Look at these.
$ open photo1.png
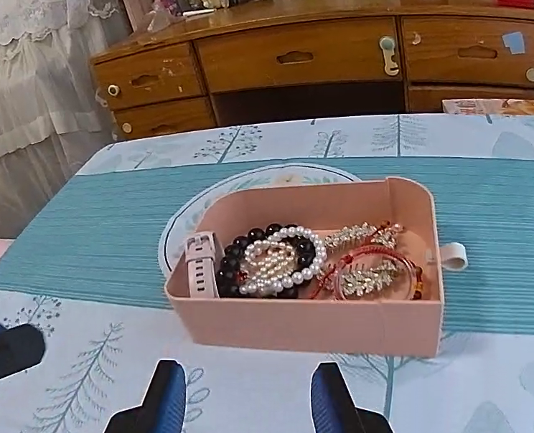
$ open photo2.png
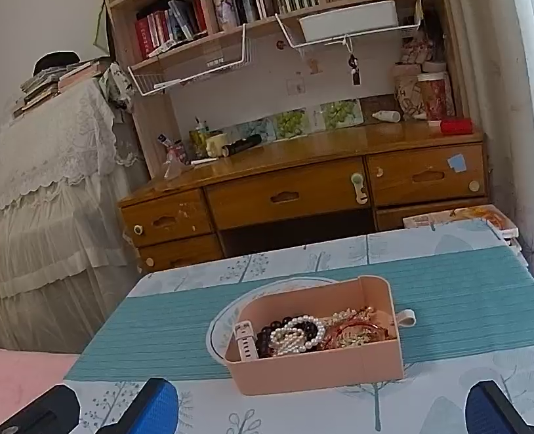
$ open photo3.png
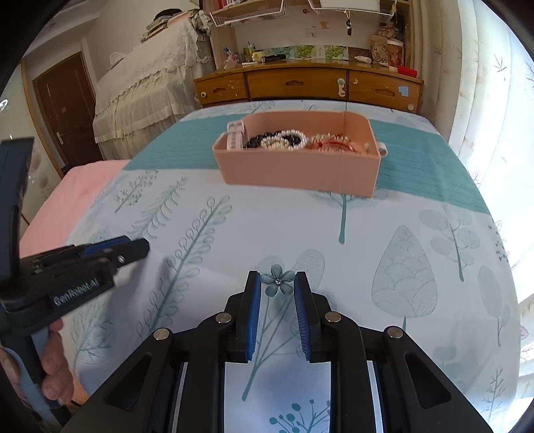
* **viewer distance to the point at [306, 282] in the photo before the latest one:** 662 mm
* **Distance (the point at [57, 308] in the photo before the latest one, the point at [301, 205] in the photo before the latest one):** 1324 mm
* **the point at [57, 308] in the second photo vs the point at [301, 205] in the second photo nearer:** the point at [301, 205] in the second photo
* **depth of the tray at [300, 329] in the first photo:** 293 mm
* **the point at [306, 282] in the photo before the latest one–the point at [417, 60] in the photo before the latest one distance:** 1299 mm
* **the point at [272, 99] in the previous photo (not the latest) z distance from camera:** 1894 mm
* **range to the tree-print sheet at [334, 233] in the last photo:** 177 mm
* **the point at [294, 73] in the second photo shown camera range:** 1829 mm
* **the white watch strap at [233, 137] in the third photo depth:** 238 mm
